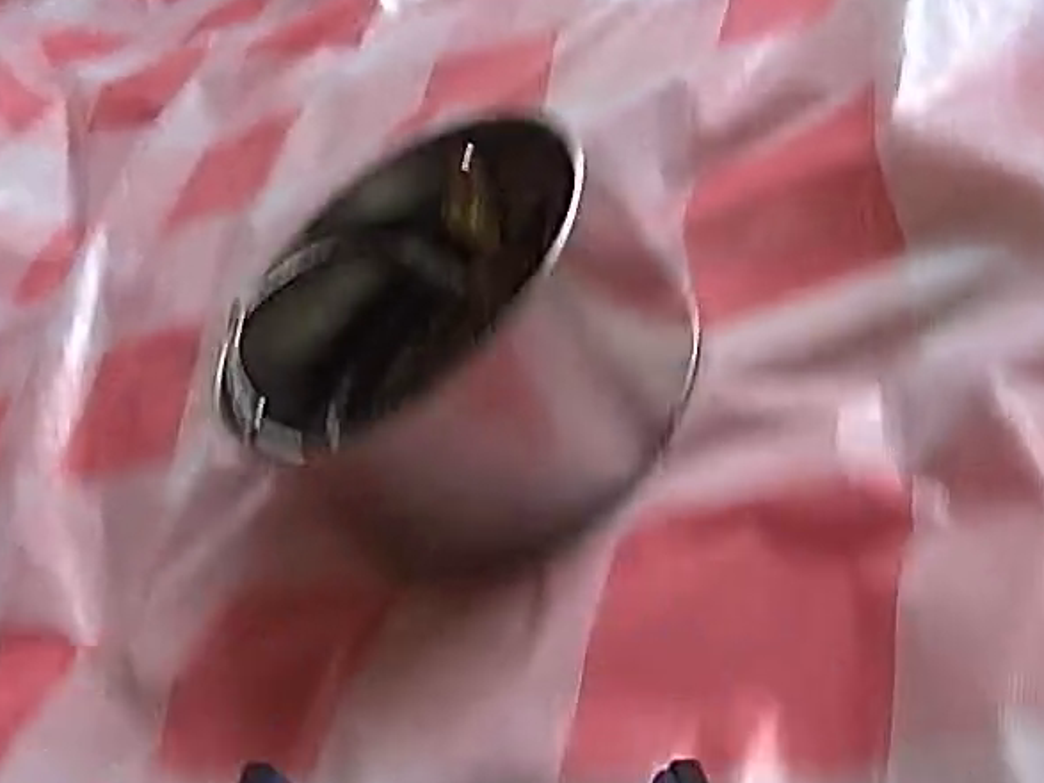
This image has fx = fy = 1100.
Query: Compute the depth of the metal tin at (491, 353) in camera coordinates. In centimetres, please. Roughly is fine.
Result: 19cm
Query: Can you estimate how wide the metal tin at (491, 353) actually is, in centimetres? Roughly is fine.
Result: 8cm
